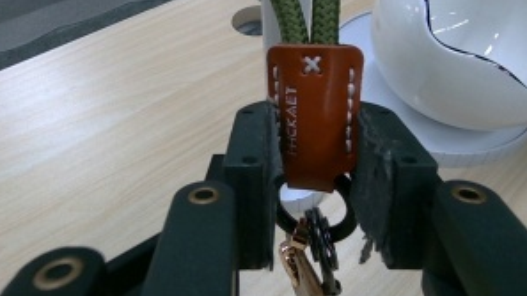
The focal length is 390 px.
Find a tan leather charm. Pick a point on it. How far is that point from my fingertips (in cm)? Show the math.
Where the fingertips would meet: pixel (315, 132), depth ≈ 11.4 cm
Tan leather charm: pixel (314, 71), depth ≈ 8.8 cm
Forward = object depth − fingertip depth = 8.8 − 11.4 = -2.6 cm
Right of the fingertips ≈ -0.2 cm
Down from the fingertips ≈ -1.5 cm
Total distance = √(forward² + right² + down²) = √((-2.6)² + (-0.2)² + (-1.5)²) = 3.0 cm
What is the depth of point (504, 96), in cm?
21.0
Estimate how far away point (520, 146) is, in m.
0.27
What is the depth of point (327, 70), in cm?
8.8
